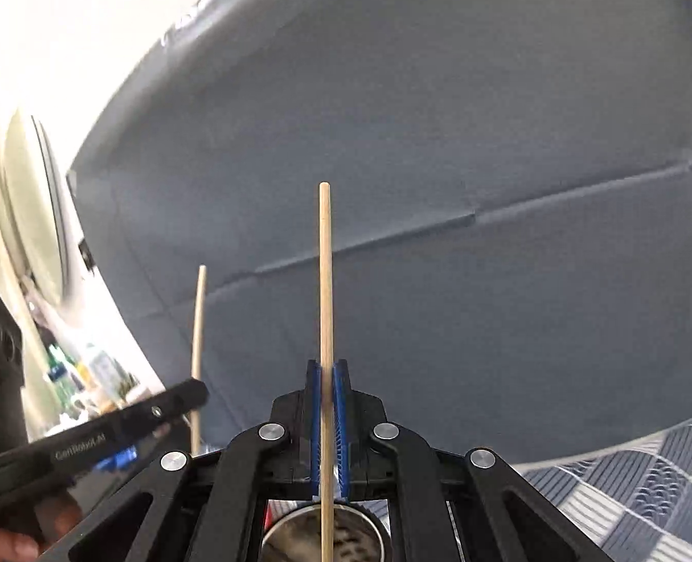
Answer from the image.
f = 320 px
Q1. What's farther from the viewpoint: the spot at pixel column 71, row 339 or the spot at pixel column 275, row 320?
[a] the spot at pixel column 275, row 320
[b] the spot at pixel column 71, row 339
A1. [b]

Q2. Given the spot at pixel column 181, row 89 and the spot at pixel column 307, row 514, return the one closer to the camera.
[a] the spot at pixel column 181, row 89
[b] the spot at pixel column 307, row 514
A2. [b]

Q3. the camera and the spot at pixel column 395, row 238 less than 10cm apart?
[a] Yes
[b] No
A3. [b]

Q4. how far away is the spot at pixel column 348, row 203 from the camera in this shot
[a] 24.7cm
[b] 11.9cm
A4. [a]

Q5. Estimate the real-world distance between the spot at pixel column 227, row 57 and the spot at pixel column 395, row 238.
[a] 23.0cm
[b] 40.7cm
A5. [a]

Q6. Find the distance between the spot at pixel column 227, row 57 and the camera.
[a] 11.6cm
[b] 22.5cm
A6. [b]

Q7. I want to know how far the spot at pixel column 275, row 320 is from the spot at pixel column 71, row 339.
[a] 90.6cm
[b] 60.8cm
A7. [a]

